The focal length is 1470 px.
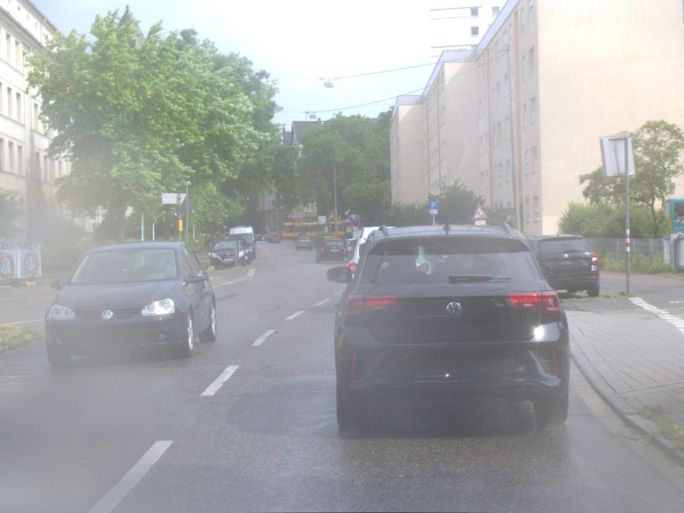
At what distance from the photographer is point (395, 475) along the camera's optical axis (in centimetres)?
990

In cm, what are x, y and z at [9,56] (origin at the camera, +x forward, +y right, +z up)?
(7719, -1747, 1041)

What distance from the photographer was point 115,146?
201 feet

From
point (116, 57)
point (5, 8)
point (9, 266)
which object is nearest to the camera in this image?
point (9, 266)

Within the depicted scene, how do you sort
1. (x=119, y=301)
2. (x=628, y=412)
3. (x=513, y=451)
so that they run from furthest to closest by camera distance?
(x=119, y=301)
(x=628, y=412)
(x=513, y=451)

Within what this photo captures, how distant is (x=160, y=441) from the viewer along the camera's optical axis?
418 inches

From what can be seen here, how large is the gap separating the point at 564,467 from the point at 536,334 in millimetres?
960

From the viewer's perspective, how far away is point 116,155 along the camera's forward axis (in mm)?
60757

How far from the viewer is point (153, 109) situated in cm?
5999

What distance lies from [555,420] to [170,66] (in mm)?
51669

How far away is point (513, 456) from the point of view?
33.7 ft

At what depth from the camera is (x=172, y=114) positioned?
59.6 m

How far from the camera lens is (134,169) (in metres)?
58.9

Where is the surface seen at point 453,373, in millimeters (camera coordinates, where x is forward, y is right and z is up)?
(10351, 791, -823)

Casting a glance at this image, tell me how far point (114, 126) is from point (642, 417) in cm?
4979

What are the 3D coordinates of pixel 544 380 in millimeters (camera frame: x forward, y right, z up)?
(10364, 1437, -872)

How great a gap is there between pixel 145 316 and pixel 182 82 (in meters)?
41.7

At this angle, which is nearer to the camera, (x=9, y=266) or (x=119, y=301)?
(x=119, y=301)

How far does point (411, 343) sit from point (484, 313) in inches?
21.9

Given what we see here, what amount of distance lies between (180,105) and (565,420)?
49708 millimetres

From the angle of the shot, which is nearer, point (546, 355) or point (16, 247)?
point (546, 355)

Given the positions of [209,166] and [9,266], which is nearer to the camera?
[9,266]

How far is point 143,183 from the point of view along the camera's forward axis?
58.8m
